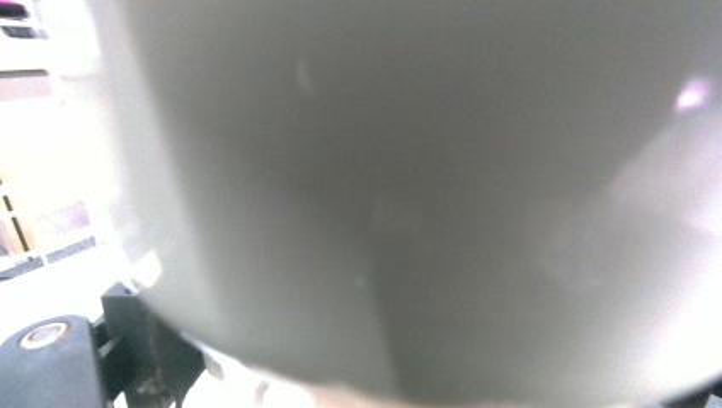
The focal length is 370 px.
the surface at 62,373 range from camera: 0.06 m.
